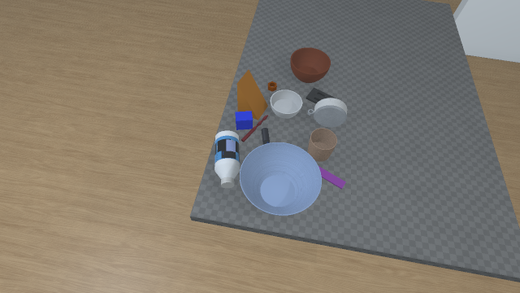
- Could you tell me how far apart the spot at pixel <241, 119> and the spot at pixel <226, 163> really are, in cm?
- 15.0 centimeters
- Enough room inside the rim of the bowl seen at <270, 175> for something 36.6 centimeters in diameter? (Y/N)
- N
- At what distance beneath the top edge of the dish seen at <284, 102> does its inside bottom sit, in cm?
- 2.7 centimeters
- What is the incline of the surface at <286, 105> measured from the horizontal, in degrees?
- 0°
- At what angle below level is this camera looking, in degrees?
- 56°
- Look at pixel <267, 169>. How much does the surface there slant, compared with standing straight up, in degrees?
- 41°
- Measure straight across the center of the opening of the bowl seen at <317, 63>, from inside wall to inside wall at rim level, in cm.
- 11.1 centimeters
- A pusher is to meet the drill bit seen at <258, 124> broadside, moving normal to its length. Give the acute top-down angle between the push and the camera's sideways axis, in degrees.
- 34°
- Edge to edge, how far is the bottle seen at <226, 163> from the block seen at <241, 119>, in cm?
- 4.5 centimeters
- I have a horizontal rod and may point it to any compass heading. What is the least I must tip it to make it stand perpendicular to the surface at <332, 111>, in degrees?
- 2°
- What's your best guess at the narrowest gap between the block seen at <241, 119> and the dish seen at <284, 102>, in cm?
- 6.0 centimeters
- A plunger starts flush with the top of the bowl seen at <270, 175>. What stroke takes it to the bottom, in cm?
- 7.0 centimeters
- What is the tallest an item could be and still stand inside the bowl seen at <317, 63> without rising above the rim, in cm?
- 5.3 centimeters
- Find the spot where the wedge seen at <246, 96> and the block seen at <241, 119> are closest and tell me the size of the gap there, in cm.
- 1.0 centimeters
